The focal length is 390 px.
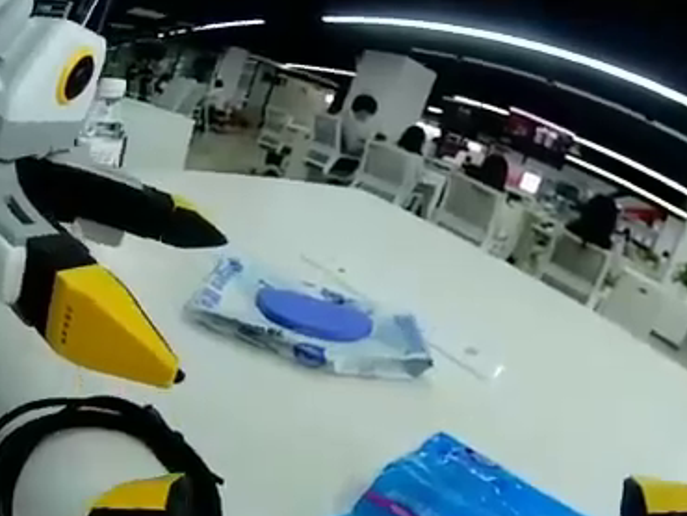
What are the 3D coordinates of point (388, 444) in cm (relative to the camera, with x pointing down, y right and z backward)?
(12.8, 2.9, -25.0)

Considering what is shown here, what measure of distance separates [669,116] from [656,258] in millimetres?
1946

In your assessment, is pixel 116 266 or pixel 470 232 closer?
pixel 116 266

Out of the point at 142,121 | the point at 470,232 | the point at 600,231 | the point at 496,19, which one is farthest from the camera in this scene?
the point at 496,19

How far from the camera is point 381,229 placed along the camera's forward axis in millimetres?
840

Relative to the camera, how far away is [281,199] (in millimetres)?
836

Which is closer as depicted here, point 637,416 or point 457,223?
point 637,416

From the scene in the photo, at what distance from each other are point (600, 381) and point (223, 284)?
0.497 meters

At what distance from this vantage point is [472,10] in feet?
11.760

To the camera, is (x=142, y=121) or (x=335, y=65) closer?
(x=142, y=121)

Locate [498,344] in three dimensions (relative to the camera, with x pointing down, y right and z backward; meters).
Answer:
(0.107, 0.195, -0.463)

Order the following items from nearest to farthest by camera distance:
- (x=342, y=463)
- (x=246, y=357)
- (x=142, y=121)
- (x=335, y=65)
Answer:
1. (x=342, y=463)
2. (x=246, y=357)
3. (x=142, y=121)
4. (x=335, y=65)

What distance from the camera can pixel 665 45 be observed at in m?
2.219

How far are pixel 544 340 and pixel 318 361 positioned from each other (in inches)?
15.32

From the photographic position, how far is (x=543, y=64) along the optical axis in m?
4.250

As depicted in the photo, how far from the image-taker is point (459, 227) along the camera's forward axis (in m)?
2.738

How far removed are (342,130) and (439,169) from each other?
3.245 ft

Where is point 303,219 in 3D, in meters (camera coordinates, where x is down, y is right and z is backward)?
(-0.070, -0.074, -0.725)

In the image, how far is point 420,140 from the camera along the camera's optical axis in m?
3.402

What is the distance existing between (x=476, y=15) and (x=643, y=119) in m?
2.552

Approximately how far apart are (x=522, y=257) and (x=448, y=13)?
3.041 m

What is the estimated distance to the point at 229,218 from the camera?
615 millimetres

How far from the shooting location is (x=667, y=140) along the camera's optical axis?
3.880m
